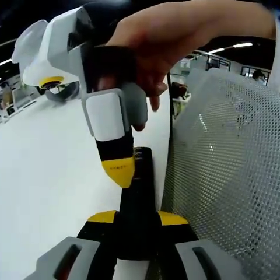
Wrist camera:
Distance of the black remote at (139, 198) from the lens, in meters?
0.113
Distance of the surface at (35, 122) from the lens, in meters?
0.331
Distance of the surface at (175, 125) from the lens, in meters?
0.242
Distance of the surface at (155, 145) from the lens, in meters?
0.217
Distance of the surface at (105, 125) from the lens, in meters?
0.069
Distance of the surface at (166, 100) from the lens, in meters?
0.420
